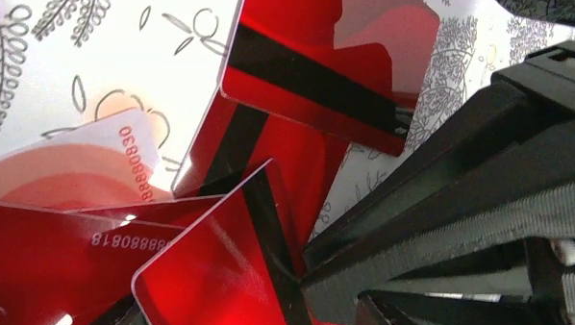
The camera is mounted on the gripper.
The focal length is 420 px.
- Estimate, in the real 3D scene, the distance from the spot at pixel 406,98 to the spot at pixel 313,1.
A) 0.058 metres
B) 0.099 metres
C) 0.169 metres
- A
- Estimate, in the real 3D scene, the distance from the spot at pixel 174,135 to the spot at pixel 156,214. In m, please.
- 0.019 metres
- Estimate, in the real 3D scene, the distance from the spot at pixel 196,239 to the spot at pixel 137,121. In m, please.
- 0.032 metres
